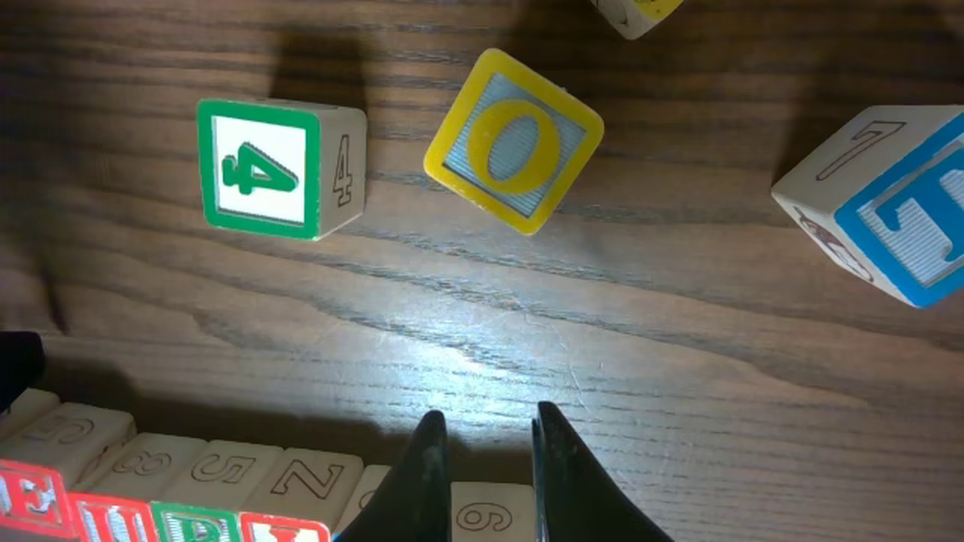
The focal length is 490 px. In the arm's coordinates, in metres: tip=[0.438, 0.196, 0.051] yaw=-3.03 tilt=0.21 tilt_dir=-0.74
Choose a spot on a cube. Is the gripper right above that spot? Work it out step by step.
Cube: pixel (517, 140)
Going straight down, the gripper lands at: (504, 332)
Error right in the image ≈ 0.004 m
Error up in the image ≈ 0.057 m
Image right, in the arm's axes = (cos(yaw), sin(yaw)) = (cos(-3.03), sin(-3.03)) = (-0.994, -0.111)
Image up, in the arm's axes = (-sin(yaw), cos(yaw)) = (0.111, -0.994)
Move = error right × image right + error up × image up = 0.004 × (-0.994, -0.111) + 0.057 × (0.111, -0.994) = (0.002, -0.057) m
Goal = tip + move = (0.438, 0.196) + (0.002, -0.057) = (0.440, 0.139) m
Length of the move = √(0.002² + (-0.057)²) = 0.057 m
Lined up (within 0.02 m)? 0.057 ≥ 0.02, so no
